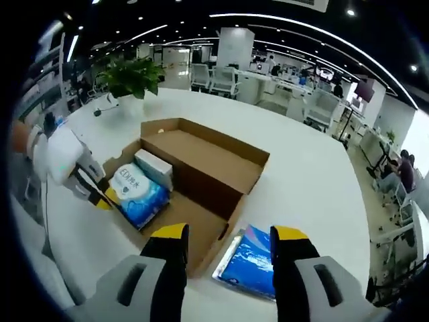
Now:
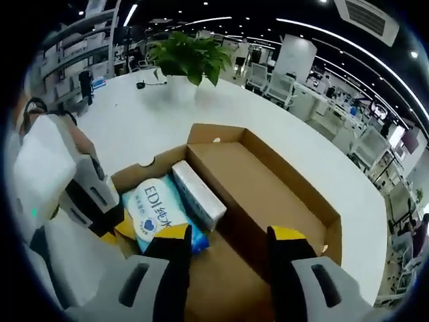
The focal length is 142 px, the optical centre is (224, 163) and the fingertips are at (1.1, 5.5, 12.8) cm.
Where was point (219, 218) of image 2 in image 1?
[170, 173]
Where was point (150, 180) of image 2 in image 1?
[122, 166]
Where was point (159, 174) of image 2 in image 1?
[127, 162]
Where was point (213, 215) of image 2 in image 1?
[164, 172]
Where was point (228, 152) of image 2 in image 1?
[171, 136]
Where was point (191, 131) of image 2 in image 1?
[141, 128]
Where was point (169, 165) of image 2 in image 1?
[133, 154]
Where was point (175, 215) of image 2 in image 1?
[141, 179]
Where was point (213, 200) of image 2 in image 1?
[163, 164]
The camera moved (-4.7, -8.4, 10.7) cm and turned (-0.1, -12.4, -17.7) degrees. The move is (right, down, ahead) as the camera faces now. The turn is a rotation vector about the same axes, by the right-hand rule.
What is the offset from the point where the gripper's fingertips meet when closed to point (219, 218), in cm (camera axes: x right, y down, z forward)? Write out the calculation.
In image 1: (170, 173)
Lens distortion: too large to triangulate
Depth by eye ≈ 19.9 cm
Right of the camera ≈ -0.8 cm
Down from the camera ≈ 8.1 cm
From the fingertips = (right, down, depth) - fingertips = (-0.8, 8.1, 19.9) - (1.1, 5.5, 12.8) = (-1.9, 2.6, 7.1) cm
Would closing now pinch that exact spot? no
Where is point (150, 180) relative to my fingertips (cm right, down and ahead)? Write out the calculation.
In image 1: (122, 166)
Lens distortion: too large to triangulate
Depth by eye ≈ 20.5 cm
Right of the camera ≈ -12.0 cm
Down from the camera ≈ 2.7 cm
From the fingertips = (right, down, depth) - fingertips = (-12.0, 2.7, 20.5) - (1.1, 5.5, 12.8) = (-13.1, -2.8, 7.7) cm
Would closing now pinch that exact spot? no
